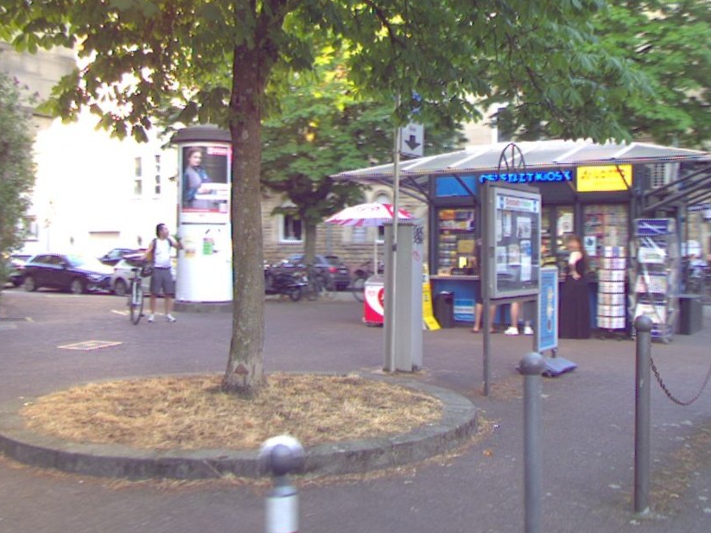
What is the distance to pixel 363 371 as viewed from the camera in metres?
9.84

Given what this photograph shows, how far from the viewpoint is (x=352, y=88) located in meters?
10.1

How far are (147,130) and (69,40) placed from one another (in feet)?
6.52

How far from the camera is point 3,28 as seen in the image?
688cm

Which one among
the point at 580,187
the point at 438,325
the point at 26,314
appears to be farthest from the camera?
the point at 26,314

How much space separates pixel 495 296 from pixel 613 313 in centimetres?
538

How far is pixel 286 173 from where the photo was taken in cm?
2454

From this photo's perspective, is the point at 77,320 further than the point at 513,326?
Yes

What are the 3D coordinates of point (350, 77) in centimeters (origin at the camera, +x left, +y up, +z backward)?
(6, 209, -981)

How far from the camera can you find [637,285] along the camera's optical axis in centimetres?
1318

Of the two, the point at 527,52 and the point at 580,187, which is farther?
the point at 580,187

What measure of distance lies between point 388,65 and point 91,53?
307cm

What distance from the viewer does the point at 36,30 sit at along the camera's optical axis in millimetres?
7039

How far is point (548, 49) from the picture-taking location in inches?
264

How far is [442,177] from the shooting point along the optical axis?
15.4 metres

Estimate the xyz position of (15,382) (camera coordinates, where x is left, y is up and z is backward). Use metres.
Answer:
(3.56, -1.16, -8.85)

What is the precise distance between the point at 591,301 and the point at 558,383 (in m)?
4.83

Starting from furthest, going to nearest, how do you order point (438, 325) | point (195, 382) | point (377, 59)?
point (438, 325) → point (377, 59) → point (195, 382)

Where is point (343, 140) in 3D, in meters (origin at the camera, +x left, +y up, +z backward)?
(0.32, 3.00, -21.10)

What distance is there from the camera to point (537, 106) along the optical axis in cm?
855

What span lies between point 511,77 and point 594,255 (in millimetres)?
6617

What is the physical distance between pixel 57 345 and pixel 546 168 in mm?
8130

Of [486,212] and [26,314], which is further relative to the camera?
[26,314]
